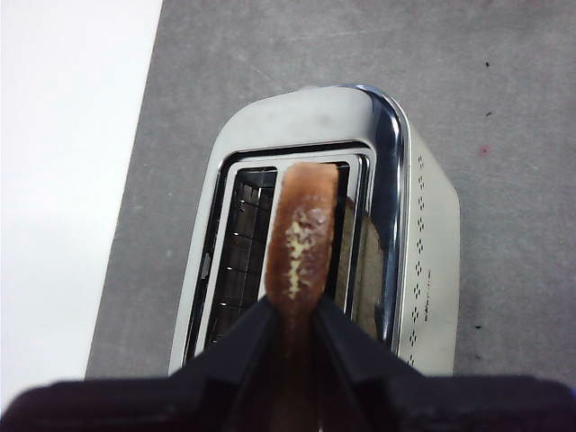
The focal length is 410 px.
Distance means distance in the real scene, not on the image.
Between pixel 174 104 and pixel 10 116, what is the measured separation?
0.216 metres

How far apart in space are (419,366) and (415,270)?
61 mm

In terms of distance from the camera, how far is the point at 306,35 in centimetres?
53.1

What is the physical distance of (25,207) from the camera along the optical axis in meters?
0.540

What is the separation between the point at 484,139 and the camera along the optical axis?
1.255 feet

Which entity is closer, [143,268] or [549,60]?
[549,60]

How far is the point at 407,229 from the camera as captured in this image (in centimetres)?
22.9

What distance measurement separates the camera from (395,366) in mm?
82

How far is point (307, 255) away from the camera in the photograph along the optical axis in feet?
0.359

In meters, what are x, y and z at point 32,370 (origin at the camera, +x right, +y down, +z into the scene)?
(-0.349, 0.205, 0.546)

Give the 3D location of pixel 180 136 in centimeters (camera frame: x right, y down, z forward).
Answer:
(-17.2, -12.1, 61.6)

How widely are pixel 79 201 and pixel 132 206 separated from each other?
0.073 meters

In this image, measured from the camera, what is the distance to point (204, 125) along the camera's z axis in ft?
1.946

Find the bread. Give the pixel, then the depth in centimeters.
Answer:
(301, 236), 11.0 centimeters

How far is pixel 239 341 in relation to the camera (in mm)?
93

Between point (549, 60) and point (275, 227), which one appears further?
point (549, 60)

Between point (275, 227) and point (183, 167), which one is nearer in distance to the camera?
point (275, 227)

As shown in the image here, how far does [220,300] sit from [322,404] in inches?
7.42
